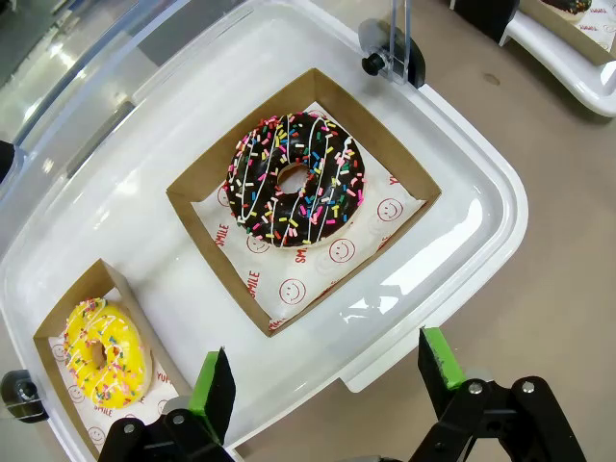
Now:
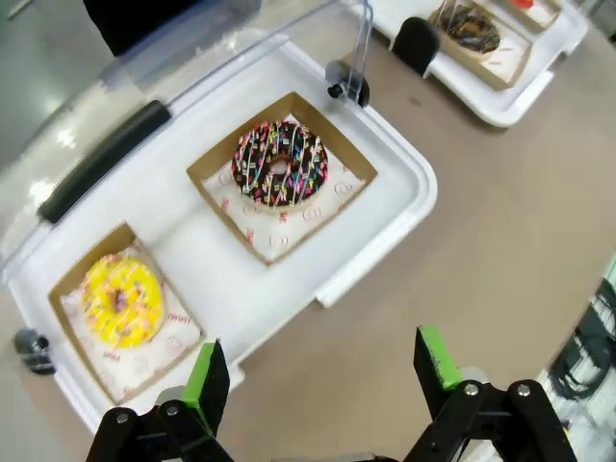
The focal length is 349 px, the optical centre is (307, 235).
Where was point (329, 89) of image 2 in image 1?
[364, 62]
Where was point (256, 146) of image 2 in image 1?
[256, 153]
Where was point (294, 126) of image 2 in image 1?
[313, 119]
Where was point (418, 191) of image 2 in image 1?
[500, 215]
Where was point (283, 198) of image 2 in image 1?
[293, 233]
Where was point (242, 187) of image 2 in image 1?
[236, 214]
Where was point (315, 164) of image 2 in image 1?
[342, 178]
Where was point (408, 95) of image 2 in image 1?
[481, 69]
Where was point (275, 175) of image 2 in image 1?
[283, 197]
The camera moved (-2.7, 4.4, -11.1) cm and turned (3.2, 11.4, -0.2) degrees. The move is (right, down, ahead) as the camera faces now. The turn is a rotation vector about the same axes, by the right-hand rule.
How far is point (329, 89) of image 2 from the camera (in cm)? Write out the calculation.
In image 1: (364, 62)
Lens distortion: too large to triangulate
Estimated depth ≈ 32.6 cm
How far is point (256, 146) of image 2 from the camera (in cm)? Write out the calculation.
In image 1: (256, 153)
Lens distortion: small
With the camera's turn undone = (256, 153) rotated by (-3.2, -11.4, 0.2) degrees = (183, 169)
Shift in x = 183 - 256 = -73 px
Pixels from centre = 183 - 307 = -124 px
Depth = (focal length · move right - pixels from centre · move ahead) / shift = (349 · (-2.7) - (-124) · (-11.1)) / (-73) = (-942.3 - 1376.4) / (-73) = -2318.7 / (-73) = 31.8 cm
